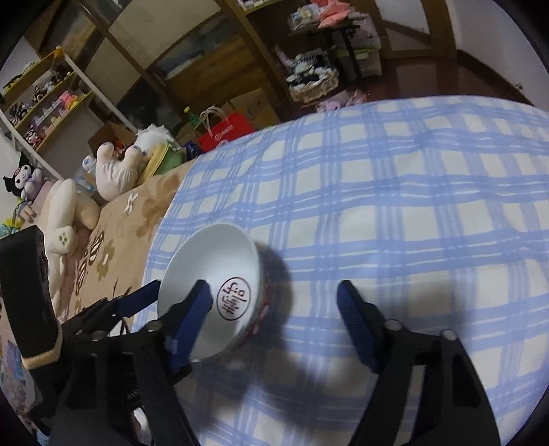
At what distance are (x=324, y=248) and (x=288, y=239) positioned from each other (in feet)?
0.122

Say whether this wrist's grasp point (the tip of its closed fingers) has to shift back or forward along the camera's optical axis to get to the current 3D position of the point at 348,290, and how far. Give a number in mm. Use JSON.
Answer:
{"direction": "back", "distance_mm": 27}

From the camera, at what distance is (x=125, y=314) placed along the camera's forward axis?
14.4cm

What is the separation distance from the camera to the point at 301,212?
0.190 meters

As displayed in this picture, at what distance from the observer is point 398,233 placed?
0.134m

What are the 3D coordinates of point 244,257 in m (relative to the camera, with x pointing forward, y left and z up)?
(0.183, 0.026, -0.026)

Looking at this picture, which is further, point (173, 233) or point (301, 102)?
point (301, 102)

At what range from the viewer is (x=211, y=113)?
0.857 metres

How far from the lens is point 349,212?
16.0cm

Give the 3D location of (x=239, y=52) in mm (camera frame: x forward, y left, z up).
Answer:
(853, 188, 960)

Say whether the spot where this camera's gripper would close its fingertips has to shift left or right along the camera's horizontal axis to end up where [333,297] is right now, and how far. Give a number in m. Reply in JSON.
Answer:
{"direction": "right", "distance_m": 0.040}

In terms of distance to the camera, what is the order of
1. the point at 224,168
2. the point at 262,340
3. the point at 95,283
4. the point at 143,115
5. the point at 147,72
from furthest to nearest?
the point at 143,115 > the point at 147,72 > the point at 95,283 > the point at 224,168 > the point at 262,340

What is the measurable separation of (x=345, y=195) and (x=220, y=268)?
0.132 metres

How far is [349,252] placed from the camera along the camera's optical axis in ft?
0.479

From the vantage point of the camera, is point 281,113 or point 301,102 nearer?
point 301,102

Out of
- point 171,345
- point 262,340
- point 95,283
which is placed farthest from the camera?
point 95,283

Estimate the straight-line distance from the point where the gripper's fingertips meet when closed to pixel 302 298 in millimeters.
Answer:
34

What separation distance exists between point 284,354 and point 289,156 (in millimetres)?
201

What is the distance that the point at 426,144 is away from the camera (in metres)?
0.152

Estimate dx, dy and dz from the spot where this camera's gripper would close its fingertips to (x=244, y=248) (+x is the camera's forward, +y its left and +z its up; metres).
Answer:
(0.041, 0.025, 0.020)

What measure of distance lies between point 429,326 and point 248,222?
0.188m

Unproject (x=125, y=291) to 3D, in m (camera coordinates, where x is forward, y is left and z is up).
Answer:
(0.293, 0.262, -0.111)

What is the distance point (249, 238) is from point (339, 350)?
0.099 m

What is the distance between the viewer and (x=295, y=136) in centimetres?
24.4

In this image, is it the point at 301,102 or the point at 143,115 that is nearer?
the point at 301,102

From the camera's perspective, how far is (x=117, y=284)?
323 millimetres

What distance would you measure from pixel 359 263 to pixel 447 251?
6.6cm
